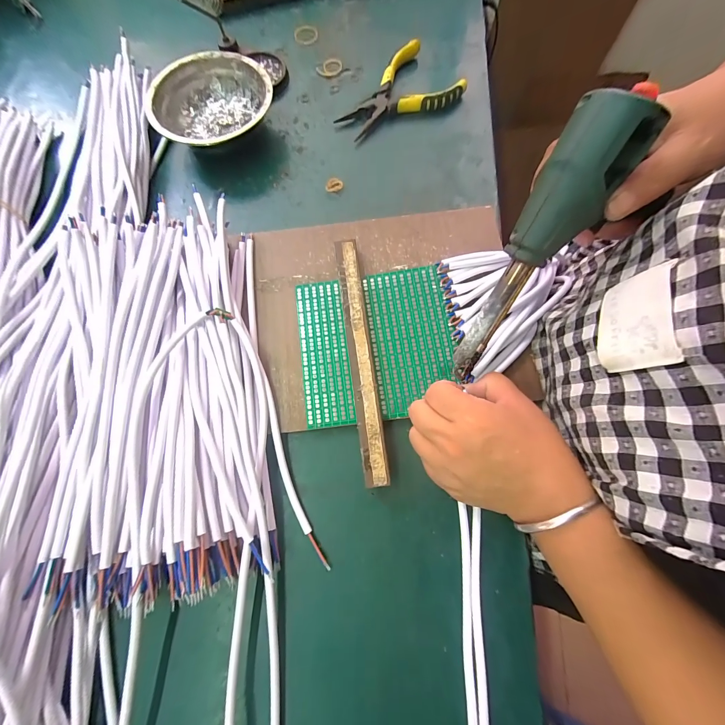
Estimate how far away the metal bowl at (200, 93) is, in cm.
34.9
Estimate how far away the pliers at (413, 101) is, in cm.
36.5
